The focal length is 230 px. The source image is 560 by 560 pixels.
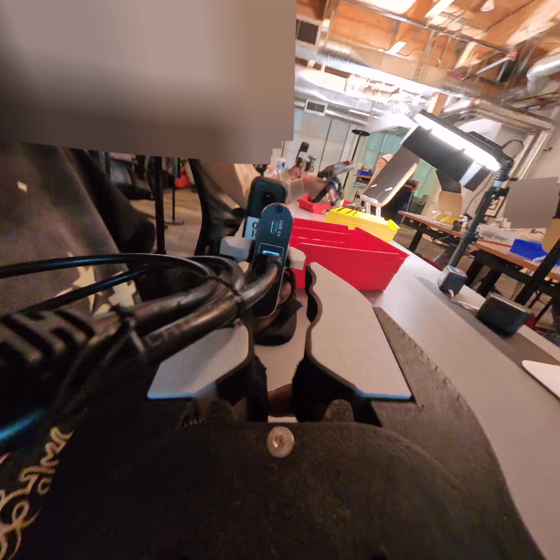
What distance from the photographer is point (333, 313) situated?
0.090 meters

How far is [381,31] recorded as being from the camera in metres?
3.986

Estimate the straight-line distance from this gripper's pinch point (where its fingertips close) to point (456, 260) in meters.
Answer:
0.917

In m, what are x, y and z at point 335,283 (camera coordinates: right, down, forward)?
(0.026, 0.002, 0.108)

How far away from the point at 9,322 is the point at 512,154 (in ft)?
22.836

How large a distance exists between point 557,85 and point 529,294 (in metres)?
4.469

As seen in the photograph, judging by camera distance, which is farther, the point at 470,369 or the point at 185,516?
the point at 470,369

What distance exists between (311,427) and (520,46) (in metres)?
6.126

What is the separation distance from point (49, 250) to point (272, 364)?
0.251 meters

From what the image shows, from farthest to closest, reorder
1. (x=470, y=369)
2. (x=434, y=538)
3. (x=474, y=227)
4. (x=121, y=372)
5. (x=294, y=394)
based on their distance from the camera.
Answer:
1. (x=474, y=227)
2. (x=470, y=369)
3. (x=294, y=394)
4. (x=121, y=372)
5. (x=434, y=538)

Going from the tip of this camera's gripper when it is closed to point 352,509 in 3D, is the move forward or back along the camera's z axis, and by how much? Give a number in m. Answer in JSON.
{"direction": "back", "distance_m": 0.104}

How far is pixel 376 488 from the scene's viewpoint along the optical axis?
0.044 meters

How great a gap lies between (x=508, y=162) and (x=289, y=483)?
997 millimetres

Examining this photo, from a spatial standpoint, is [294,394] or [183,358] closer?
[183,358]

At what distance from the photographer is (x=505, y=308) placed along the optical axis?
518 mm

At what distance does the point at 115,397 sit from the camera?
0.204 feet

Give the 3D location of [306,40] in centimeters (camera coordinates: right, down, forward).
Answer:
(40.2, -364.5, 357.4)

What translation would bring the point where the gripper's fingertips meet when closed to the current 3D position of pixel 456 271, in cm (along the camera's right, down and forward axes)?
(49.3, -1.5, 51.1)

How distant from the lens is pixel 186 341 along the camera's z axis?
7.0 cm

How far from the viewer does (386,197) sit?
1.106 metres

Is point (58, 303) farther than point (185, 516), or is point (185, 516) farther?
point (58, 303)

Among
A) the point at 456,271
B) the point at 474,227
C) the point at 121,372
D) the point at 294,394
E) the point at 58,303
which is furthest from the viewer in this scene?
the point at 474,227

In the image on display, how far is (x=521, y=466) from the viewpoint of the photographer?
24.8 cm

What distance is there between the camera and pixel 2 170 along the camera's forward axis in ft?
0.622

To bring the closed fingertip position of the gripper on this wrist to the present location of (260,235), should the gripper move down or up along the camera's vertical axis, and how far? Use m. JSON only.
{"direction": "up", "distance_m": 0.021}

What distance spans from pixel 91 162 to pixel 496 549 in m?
0.425

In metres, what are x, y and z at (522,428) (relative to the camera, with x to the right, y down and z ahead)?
(0.303, 0.186, 0.294)
